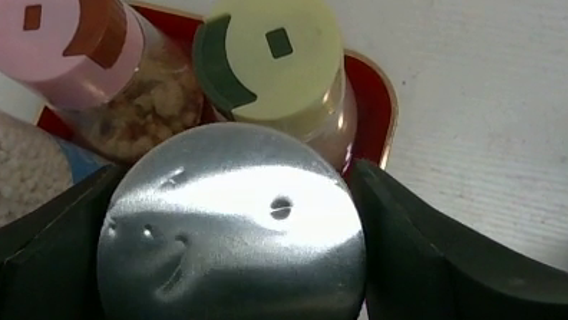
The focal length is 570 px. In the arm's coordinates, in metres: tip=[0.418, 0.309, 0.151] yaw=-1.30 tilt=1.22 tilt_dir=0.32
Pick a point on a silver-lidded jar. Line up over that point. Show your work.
Silver-lidded jar: at (230, 261)
Going straight down, the gripper lands at: (238, 175)
Error right in the image ≈ 0.003 m
Error up in the image ≈ -0.025 m
Image right, in the arm's axes = (cos(yaw), sin(yaw)) = (cos(-1.30), sin(-1.30)) = (0.267, -0.964)
Image up, in the arm's axes = (-sin(yaw), cos(yaw)) = (0.964, 0.267)
Move = error right × image right + error up × image up = 0.003 × (0.267, -0.964) + (-0.025) × (0.964, 0.267) = (-0.023, -0.010) m
Goal = tip + move = (0.418, 0.309) + (-0.023, -0.010) = (0.395, 0.299) m
Distance to move = √((-0.023)² + (-0.010)²) = 0.025 m
Lined up before the move (within 0.02 m)? 0.025 ≥ 0.02, so no
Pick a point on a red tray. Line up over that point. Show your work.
Red tray: at (377, 93)
Going straight down, the gripper lands at: (238, 175)
Error right in the image ≈ 0.046 m
Error up in the image ≈ 0.059 m
Image right, in the arm's axes = (cos(yaw), sin(yaw)) = (cos(-1.30), sin(-1.30)) = (0.267, -0.964)
Image up, in the arm's axes = (-sin(yaw), cos(yaw)) = (0.964, 0.267)
Move = error right × image right + error up × image up = 0.046 × (0.267, -0.964) + 0.059 × (0.964, 0.267) = (0.069, -0.029) m
Goal = tip + move = (0.418, 0.309) + (0.069, -0.029) = (0.487, 0.280) m
Distance to move = √(0.069² + (-0.029)²) = 0.075 m
Lined up before the move (within 0.02 m)? 0.075 ≥ 0.02, so no
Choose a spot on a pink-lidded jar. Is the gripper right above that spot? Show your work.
Pink-lidded jar: at (58, 30)
Going straight down, the gripper lands at: (238, 175)
Error right in the image ≈ -0.063 m
Error up in the image ≈ 0.054 m
Image right, in the arm's axes = (cos(yaw), sin(yaw)) = (cos(-1.30), sin(-1.30)) = (0.267, -0.964)
Image up, in the arm's axes = (-sin(yaw), cos(yaw)) = (0.964, 0.267)
Move = error right × image right + error up × image up = -0.063 × (0.267, -0.964) + 0.054 × (0.964, 0.267) = (0.035, 0.075) m
Goal = tip + move = (0.418, 0.309) + (0.035, 0.075) = (0.453, 0.384) m
Distance to move = √(0.035² + 0.075²) = 0.083 m
Lined up (within 0.02 m)? 0.083 ≥ 0.02, so no
